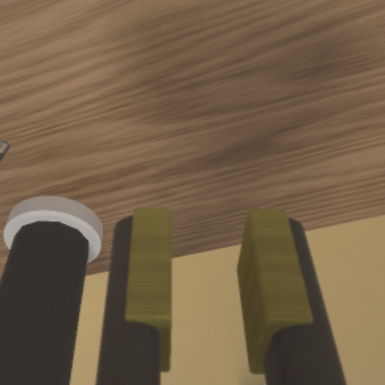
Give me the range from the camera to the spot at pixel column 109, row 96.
The spot at pixel column 109, row 96 lies at roughly 12.5 inches from the camera.
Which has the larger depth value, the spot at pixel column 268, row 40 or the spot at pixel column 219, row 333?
Between the spot at pixel column 268, row 40 and the spot at pixel column 219, row 333, the more distant from the lens is the spot at pixel column 219, row 333.
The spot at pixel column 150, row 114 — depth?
The spot at pixel column 150, row 114 has a depth from the camera of 13.0 inches.
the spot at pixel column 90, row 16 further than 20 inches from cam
No.
